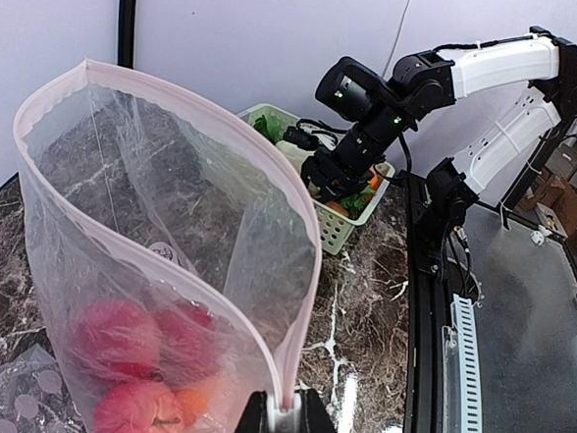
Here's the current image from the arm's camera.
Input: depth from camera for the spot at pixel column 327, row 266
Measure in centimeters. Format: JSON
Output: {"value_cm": 49.3}
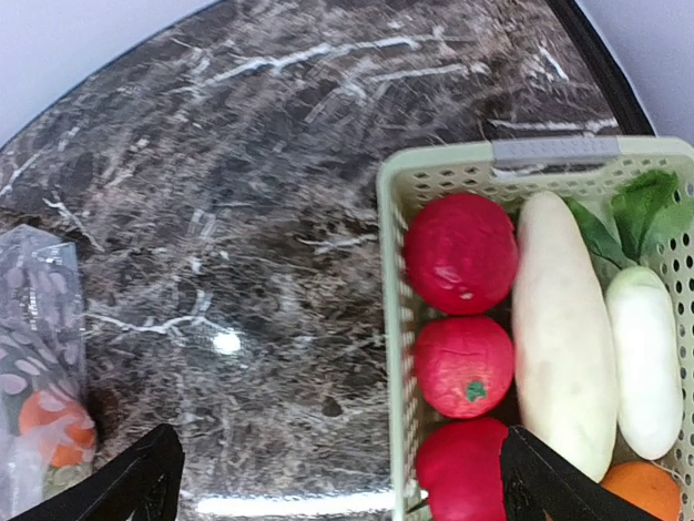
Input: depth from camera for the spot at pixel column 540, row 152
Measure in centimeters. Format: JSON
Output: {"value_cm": 18.6}
